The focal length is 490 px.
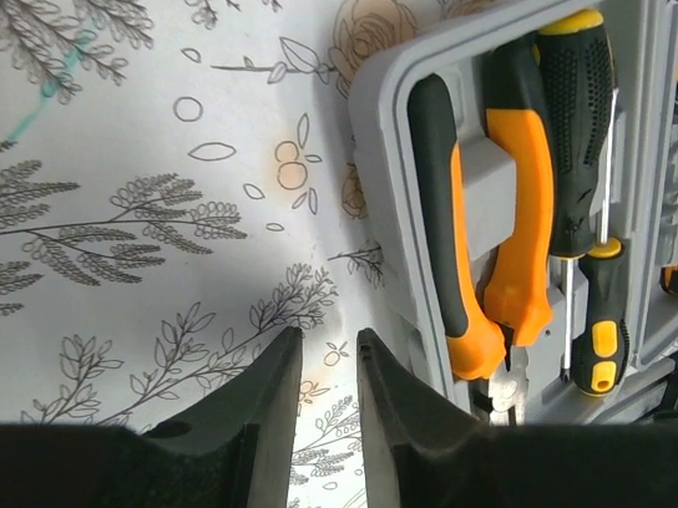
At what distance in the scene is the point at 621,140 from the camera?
179 mm

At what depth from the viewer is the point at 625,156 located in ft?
0.603

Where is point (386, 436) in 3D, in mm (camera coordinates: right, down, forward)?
(7, 27, 69)

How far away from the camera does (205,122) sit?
0.115 meters

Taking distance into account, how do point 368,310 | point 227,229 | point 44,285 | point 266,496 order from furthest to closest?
1. point 368,310
2. point 227,229
3. point 44,285
4. point 266,496

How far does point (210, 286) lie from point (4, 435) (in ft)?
0.315

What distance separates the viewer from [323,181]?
137 millimetres

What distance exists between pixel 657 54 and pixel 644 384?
24.8 centimetres

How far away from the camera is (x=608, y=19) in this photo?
0.157m

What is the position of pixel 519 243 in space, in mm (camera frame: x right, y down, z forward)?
(60, -3, 163)

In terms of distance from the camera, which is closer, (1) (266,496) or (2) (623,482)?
(2) (623,482)

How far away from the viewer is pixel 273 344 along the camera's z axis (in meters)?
0.125

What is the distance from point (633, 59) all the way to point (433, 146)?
0.309ft

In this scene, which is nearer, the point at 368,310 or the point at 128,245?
the point at 128,245

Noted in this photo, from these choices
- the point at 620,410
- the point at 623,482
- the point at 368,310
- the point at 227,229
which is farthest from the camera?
the point at 620,410

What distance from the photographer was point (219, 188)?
4.78 inches

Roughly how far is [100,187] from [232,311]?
47mm

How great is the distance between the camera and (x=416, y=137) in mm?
120

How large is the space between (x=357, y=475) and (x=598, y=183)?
145 millimetres

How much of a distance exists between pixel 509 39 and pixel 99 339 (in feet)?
0.417

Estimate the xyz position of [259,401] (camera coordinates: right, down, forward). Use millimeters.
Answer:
(-14, 27, 86)

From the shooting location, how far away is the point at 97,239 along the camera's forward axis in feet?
0.359
